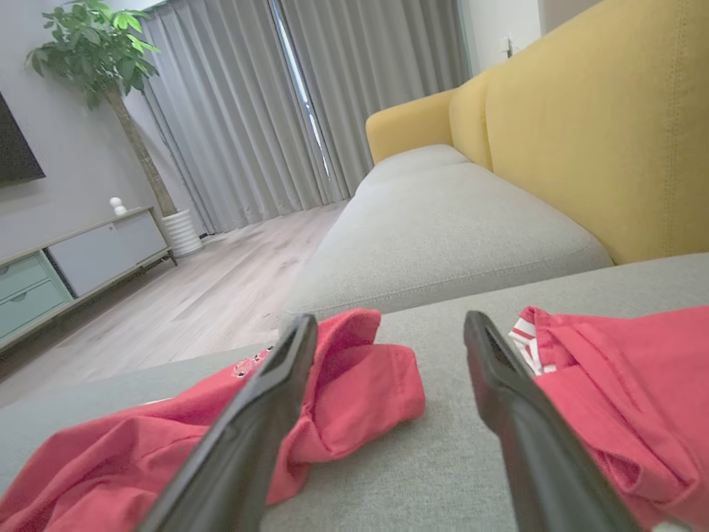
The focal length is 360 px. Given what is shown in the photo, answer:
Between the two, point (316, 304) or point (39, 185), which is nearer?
point (316, 304)

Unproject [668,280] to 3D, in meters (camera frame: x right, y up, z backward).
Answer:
(0.300, -0.013, -0.319)

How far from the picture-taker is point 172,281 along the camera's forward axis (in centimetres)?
255.6

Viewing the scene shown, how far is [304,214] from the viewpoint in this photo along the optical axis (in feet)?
11.529

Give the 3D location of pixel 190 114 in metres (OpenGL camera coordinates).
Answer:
(-1.523, 1.410, -3.634)

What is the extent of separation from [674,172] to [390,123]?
2.391 meters

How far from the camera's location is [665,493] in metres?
0.119

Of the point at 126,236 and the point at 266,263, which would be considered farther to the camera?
the point at 126,236

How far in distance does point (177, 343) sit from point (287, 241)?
128.2 cm

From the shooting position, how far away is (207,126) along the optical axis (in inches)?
144.13

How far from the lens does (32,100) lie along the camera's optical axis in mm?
2577

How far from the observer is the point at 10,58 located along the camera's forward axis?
250.1cm

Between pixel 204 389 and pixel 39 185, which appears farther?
pixel 39 185

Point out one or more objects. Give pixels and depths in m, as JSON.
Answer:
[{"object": "low cabinet", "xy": [23, 274], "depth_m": 1.933}, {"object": "plant", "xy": [97, 52], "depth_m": 2.795}]

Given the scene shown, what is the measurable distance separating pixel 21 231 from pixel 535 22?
2984 mm

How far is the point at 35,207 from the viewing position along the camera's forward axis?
2442 millimetres

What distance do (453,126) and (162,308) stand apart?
2.007 meters

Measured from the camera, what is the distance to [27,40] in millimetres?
2642
